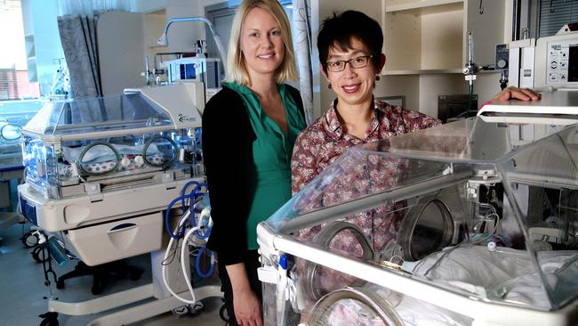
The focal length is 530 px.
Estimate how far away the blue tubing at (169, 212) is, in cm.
252.7
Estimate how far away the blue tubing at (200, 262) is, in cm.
239.6
